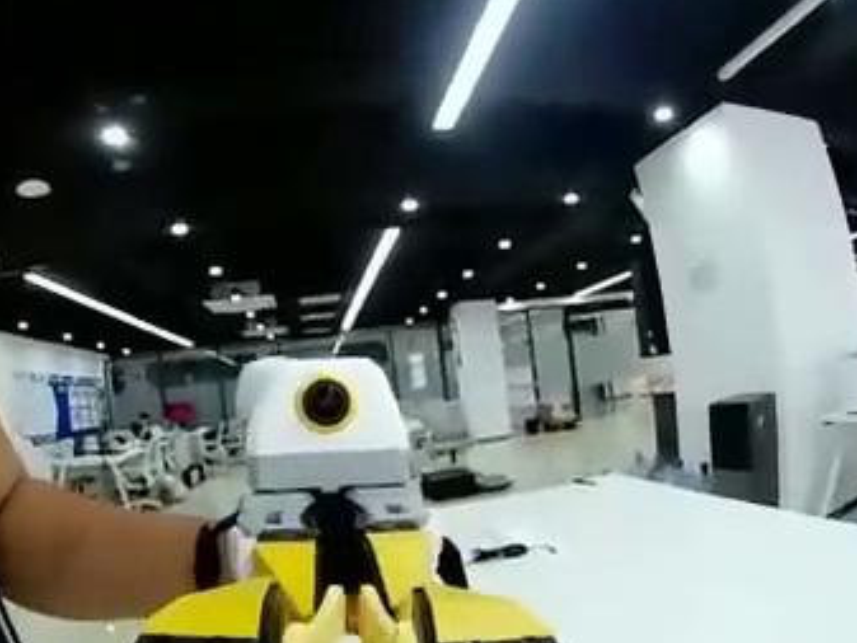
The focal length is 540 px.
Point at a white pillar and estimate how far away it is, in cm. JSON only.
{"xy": [474, 324], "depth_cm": 531.4}
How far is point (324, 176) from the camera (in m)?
3.492
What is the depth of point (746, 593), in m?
0.697
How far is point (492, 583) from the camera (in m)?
1.074
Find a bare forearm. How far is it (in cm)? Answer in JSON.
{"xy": [72, 555], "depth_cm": 33.6}
